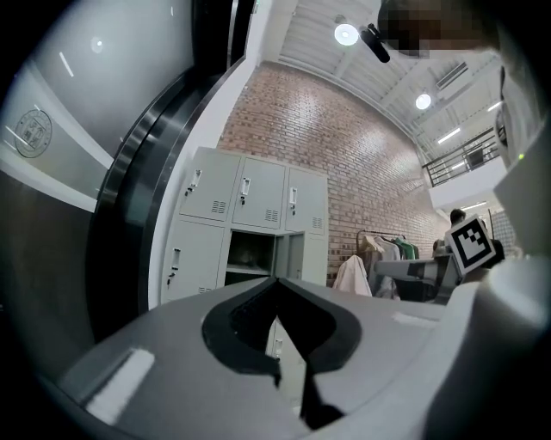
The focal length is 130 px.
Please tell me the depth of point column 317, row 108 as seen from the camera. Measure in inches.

approx. 67.0 in

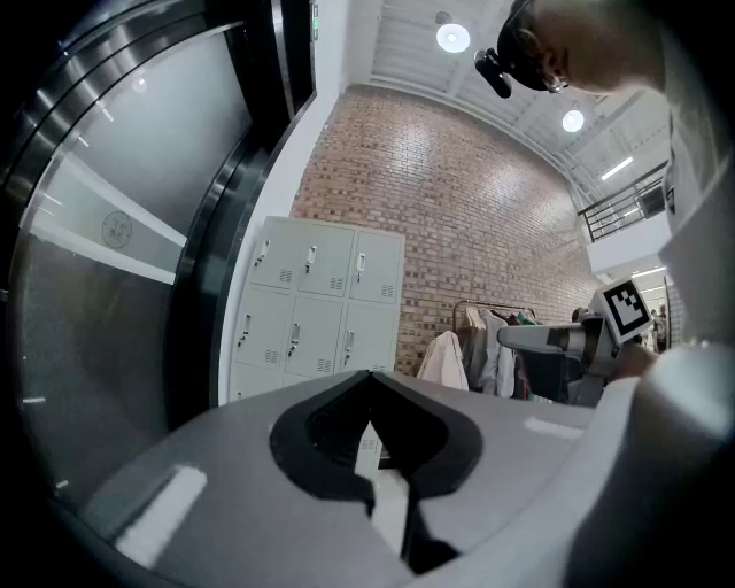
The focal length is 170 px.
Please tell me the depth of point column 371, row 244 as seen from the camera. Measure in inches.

approx. 38.1 in

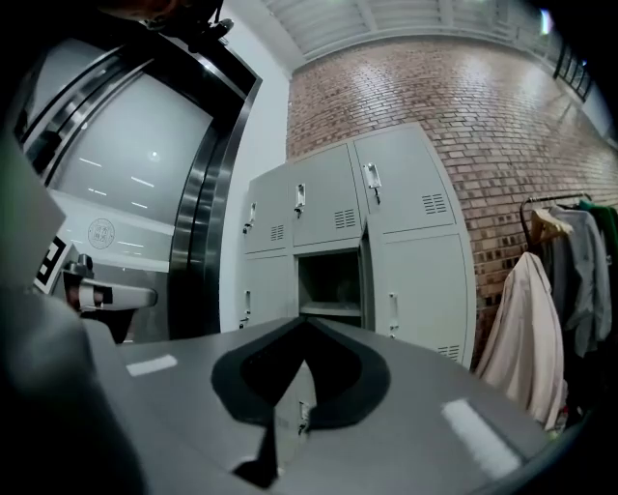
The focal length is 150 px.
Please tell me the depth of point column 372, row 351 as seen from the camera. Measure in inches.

approx. 2.2 in

